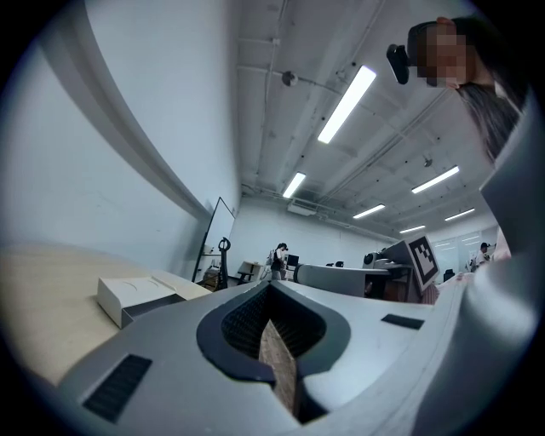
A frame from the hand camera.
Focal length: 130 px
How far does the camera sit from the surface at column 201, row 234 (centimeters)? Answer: I'd estimate 219.5 centimeters.
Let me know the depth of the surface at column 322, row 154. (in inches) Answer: Around 105.7 inches.
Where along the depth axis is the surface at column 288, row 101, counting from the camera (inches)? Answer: 66.7 inches.
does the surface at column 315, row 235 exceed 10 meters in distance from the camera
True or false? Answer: false
